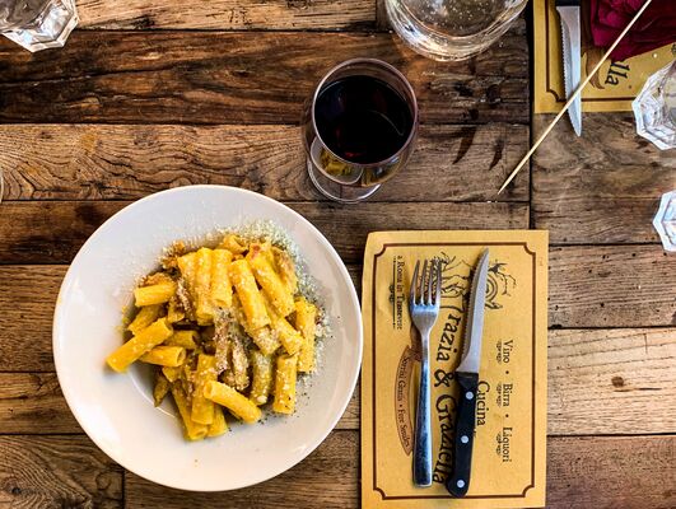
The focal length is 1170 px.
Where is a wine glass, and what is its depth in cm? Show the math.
Pixel: (358, 129)
Opposite edges: (335, 200), (380, 61)
Span in the image = √((380 − 335)² + (200 − 61)²) = 146 px
Real span ≈ 11.8 cm
Depth = focal length × real span / span in the image = 1170 × 11.8 / 146 = 94.6 cm
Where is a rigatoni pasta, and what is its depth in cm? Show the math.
Pixel: (223, 332)
Opposite edges: (182, 426), (269, 241)
Span in the image = √((269 − 182)² + (426 − 241)²) = 204 px
Real span ≈ 16.9 cm
Depth = focal length × real span / span in the image = 1170 × 16.9 / 204 = 96.9 cm
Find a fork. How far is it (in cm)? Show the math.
Pixel: (424, 326)
Opposite edges: (422, 484), (427, 262)
Span in the image = √((427 − 422)² + (484 − 262)²) = 222 px
Real span ≈ 19.6 cm
Depth = focal length × real span / span in the image = 1170 × 19.6 / 222 = 103.3 cm
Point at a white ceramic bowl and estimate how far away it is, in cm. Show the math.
Pixel: (133, 390)
Opposite edges: (89, 239), (301, 458)
Span in the image = √((301 − 89)² + (458 − 239)²) = 305 px
Real span ≈ 25.4 cm
Depth = focal length × real span / span in the image = 1170 × 25.4 / 305 = 97.4 cm
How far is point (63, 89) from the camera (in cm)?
103.7
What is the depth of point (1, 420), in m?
1.04
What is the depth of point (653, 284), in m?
1.07
